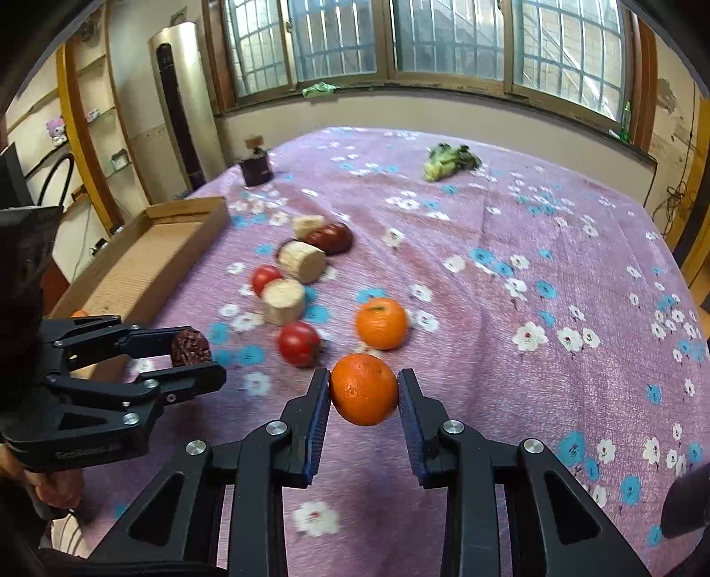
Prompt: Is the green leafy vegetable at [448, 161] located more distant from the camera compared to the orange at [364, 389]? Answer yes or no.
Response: Yes.

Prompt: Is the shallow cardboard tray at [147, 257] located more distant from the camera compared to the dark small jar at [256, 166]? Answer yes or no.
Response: No.

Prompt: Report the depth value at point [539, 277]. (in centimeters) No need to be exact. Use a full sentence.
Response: Relative to the camera, point [539, 277] sits at a depth of 22cm.

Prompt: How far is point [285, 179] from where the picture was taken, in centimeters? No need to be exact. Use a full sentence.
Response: From the lens, point [285, 179] is about 42cm away.

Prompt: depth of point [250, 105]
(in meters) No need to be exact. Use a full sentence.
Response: The estimated depth of point [250, 105] from the camera is 1.39m.

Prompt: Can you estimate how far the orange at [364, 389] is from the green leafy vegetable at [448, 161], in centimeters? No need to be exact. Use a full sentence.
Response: The segment joining the green leafy vegetable at [448, 161] and the orange at [364, 389] has a length of 41cm.

